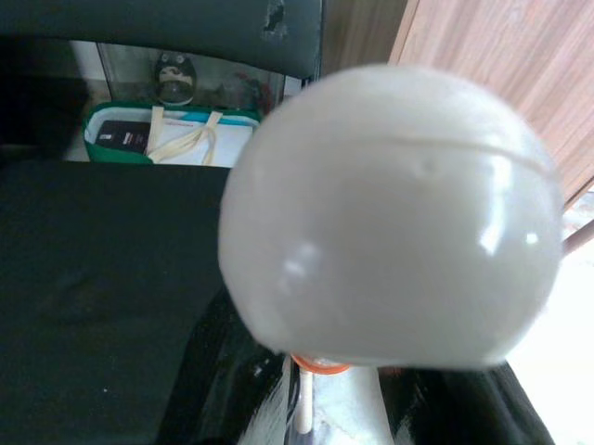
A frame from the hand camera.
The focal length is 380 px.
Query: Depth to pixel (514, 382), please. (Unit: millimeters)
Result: Approx. 65 mm
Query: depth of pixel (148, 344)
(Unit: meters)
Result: Approx. 0.380 m
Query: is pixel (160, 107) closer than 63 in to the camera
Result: Yes
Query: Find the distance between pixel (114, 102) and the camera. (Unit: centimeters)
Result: Approx. 87.6 cm
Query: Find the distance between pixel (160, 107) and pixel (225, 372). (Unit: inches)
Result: Approx. 36.4 in
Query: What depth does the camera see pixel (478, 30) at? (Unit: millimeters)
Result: Approx. 585 mm
